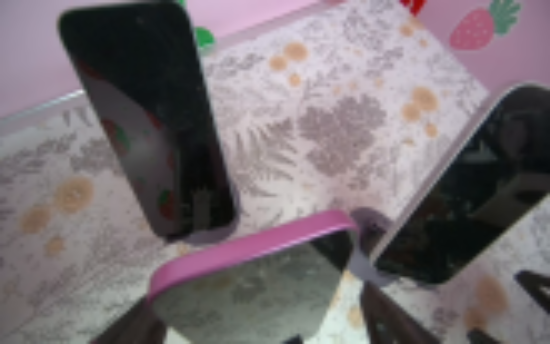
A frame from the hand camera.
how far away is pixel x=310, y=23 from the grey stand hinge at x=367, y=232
Approx. 34.2 centimetres
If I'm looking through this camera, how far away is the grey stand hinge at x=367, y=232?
Approx. 23.6 centimetres
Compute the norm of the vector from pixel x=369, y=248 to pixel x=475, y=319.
Approx. 14.3 centimetres
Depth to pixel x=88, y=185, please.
Approx. 23.0 centimetres
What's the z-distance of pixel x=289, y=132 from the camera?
Approx. 27.5 centimetres
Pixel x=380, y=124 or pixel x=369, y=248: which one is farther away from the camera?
Pixel x=380, y=124
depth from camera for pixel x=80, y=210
Approx. 22.1 centimetres
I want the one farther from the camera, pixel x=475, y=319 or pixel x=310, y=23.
Pixel x=310, y=23
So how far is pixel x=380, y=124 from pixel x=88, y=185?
Approx. 39.9 centimetres
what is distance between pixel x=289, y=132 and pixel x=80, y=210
Approx. 27.0 centimetres
